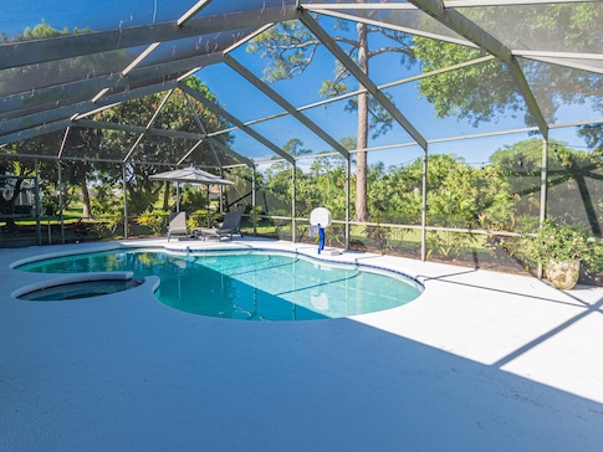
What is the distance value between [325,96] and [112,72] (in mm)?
4186

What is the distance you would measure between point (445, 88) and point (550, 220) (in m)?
3.02

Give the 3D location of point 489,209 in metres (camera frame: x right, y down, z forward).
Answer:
(3.99, -0.36, 7.51)

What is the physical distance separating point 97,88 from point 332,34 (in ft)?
13.5

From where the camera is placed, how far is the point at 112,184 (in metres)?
13.0

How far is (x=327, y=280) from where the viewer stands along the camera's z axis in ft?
25.5

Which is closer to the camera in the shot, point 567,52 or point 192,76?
point 567,52

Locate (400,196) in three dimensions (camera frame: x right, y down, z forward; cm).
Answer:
(259, -77, 923)

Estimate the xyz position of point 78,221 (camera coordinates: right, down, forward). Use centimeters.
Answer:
(-768, -16, 1246)

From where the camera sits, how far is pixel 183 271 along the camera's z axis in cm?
867

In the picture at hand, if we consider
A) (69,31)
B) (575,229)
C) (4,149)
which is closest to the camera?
(69,31)

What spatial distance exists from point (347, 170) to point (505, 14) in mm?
6184

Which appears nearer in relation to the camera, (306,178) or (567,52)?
(567,52)

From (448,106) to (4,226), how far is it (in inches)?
504

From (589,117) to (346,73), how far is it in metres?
4.32

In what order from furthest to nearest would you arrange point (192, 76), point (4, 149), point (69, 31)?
point (4, 149)
point (192, 76)
point (69, 31)

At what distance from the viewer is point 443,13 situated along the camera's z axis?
4.00 meters

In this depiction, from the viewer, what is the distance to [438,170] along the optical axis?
8.40m

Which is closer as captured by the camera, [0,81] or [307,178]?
[0,81]

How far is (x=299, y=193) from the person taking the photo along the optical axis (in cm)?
1194

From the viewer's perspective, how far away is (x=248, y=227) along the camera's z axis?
549 inches

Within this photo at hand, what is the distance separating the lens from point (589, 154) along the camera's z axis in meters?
5.99

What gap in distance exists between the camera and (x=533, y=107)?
599 centimetres
